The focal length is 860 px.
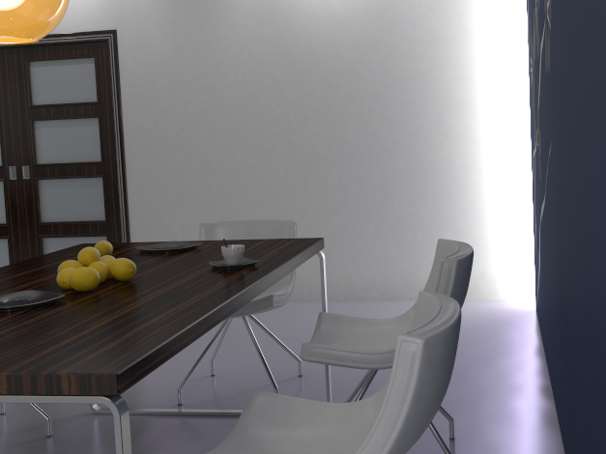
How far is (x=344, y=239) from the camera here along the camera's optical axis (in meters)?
6.18

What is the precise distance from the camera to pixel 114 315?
2.30 m

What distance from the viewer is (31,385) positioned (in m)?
1.78

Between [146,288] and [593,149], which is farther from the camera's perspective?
[146,288]

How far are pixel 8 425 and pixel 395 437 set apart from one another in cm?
260

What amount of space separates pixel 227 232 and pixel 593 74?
2.84m

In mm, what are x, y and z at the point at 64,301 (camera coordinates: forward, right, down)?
(2538, -691, 216)

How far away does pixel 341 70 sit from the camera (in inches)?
238

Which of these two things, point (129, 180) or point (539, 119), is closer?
point (539, 119)

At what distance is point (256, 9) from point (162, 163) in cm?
133

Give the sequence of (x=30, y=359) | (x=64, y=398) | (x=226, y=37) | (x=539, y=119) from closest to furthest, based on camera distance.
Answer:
(x=64, y=398) → (x=30, y=359) → (x=539, y=119) → (x=226, y=37)

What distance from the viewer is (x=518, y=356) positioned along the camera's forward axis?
4518 millimetres

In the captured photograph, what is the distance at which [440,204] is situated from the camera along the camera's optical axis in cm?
599

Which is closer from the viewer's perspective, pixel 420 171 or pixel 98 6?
pixel 420 171

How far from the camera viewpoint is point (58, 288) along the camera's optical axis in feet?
9.12

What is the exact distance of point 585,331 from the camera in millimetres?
2194

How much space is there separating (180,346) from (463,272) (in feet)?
3.90

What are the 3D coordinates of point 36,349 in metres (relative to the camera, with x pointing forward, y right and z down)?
(1.98, -0.60, 0.27)

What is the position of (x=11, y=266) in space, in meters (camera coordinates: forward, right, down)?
(3.35, -1.11, 0.15)

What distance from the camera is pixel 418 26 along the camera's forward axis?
5874mm

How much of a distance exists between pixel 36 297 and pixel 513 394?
2263 mm

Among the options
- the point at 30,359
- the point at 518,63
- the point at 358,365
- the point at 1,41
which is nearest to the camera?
the point at 30,359

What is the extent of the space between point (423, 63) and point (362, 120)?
58 centimetres
